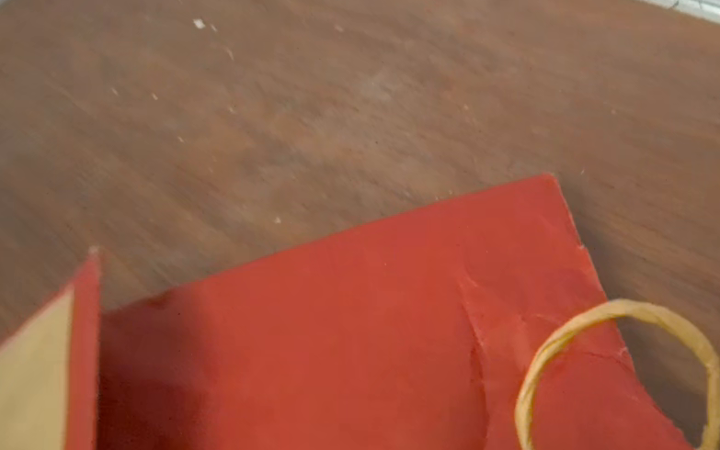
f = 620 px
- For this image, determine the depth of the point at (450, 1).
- The camera is 0.399 m from the point at (450, 1).
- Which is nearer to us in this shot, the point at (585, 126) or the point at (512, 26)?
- The point at (585, 126), it seems.
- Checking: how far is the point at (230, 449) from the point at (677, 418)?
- Close to 0.161 m.
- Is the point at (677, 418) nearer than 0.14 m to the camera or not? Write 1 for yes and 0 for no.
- 0
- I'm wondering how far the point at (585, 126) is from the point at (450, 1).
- approx 0.138 m
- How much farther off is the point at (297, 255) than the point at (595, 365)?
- Around 0.073 m, I think.
